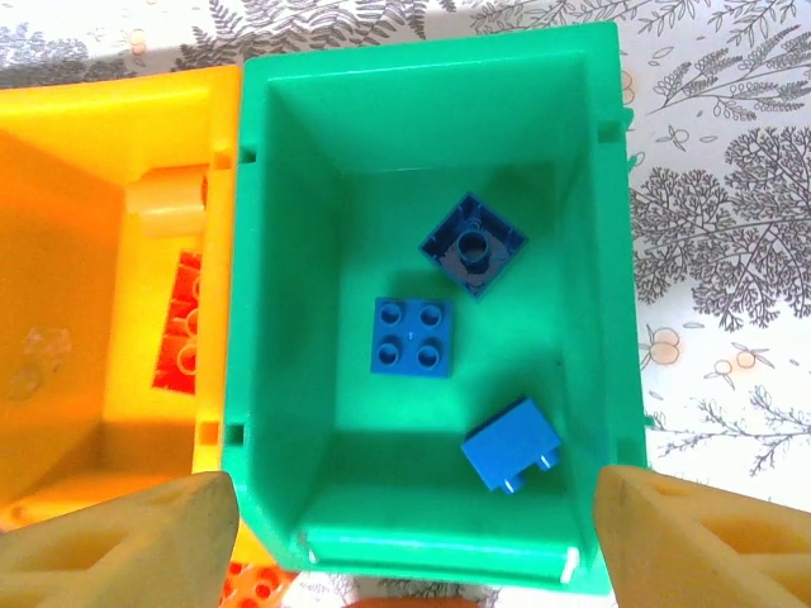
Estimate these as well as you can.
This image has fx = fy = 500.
[request] The green bin located at (x=364, y=142) or the blue brick located at (x=516, y=440): which is more compact in the real world?
[A] the green bin [B] the blue brick
[reply] B
[request] Horizontally in the image, is the green bin located at (x=364, y=142) on the left or the right of the yellow-orange bin located at (x=117, y=170)?
[A] left [B] right
[reply] B
[request] Someone wants to drag the yellow-orange bin located at (x=117, y=170) to the blue brick located at (x=516, y=440). Do they drag it right or left in the picture?
[A] right [B] left
[reply] A
[request] Compared with the blue brick located at (x=516, y=440), is the green bin located at (x=364, y=142) down or up in the picture?
[A] down [B] up
[reply] B
[request] The blue brick located at (x=516, y=440) is the goal: which vertical direction on screen gets the yellow-orange bin located at (x=117, y=170) there?
[A] down [B] up
[reply] A
